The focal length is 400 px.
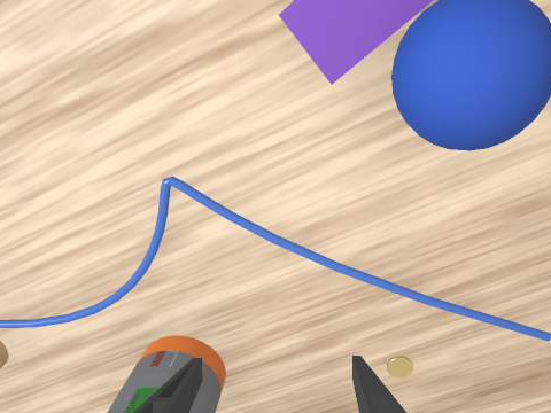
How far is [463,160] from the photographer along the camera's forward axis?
215 mm

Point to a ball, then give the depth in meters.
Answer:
(475, 71), 0.138 meters

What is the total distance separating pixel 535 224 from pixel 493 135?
10.3 centimetres

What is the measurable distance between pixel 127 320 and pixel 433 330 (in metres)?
0.21

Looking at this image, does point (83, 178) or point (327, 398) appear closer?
point (83, 178)

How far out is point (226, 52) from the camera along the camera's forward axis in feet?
0.69

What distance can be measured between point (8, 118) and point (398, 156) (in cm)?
22.3

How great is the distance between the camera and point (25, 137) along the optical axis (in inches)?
9.59

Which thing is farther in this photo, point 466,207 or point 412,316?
point 412,316

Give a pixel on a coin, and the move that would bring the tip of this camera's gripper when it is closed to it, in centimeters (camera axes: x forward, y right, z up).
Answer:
(400,366), offset (12.5, 8.6, -5.2)

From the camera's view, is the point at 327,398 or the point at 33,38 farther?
the point at 327,398

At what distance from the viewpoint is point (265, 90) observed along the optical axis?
0.705 ft

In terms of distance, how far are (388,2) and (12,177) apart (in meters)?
0.23

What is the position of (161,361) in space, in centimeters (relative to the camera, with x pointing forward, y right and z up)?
(26.3, -7.3, -10.0)

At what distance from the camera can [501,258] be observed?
234 millimetres

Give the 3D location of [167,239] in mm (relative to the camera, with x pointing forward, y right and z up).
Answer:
(258, -68, -21)

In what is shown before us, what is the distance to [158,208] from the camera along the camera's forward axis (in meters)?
0.24

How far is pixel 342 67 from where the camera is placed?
7.34 inches

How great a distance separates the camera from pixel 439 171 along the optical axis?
0.22 metres
